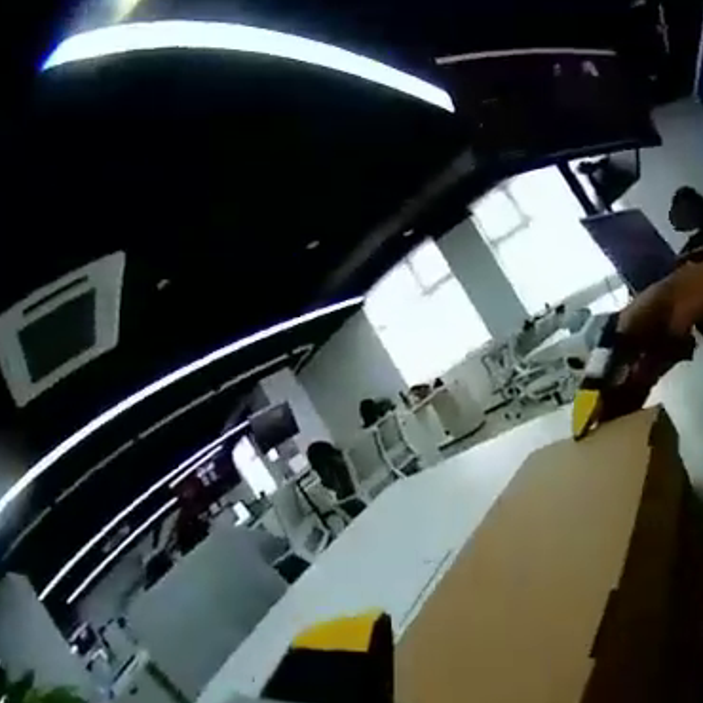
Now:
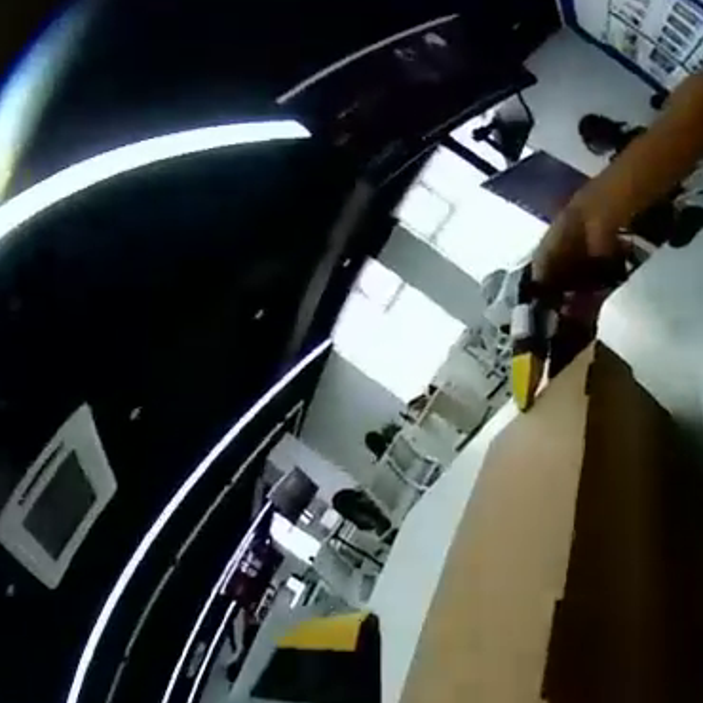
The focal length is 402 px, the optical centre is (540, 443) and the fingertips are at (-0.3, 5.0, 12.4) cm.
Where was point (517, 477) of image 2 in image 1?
[556, 495]
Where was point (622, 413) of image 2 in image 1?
[668, 471]
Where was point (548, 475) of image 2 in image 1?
[594, 502]
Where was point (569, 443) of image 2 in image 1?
[623, 480]
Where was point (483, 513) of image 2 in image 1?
[513, 515]
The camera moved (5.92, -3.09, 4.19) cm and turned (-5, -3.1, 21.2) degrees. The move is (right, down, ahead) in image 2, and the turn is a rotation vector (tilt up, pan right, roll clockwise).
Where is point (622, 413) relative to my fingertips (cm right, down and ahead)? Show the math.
Same point in image 1: (668, 471)
Lens distortion: small
Without the rotation = (668, 471) rotated by (5, 3.1, -21.2) degrees = (687, 384)
Shift in x = 687 − 622 = 65 px
Pixels from centre = 687 − 540 = 147 px
Depth = (focal length × move right − pixels from centre × move ahead) ÷ shift = (402 × 5.92 − 147 × 4.19) ÷ 65 = (2379.84 − 615.93) ÷ 65 = 1763.91 ÷ 65 = 27.1 cm
Right of the camera = (x − centre x) × depth ÷ focal length = (622 − 540) × 27.1 ÷ 402 = 5.5 cm
Down from the camera = (y − centre y) × depth ÷ focal length = (413 − 443) × 27.1 ÷ 402 = -2.0 cm
Offset = (right, down, depth) − fingertips = (5.5, -2.0, 27.1) − (-0.3, 5.0, 12.4) = (5.8, -7.0, 14.7) cm
Is that point where the fingertips would close? no
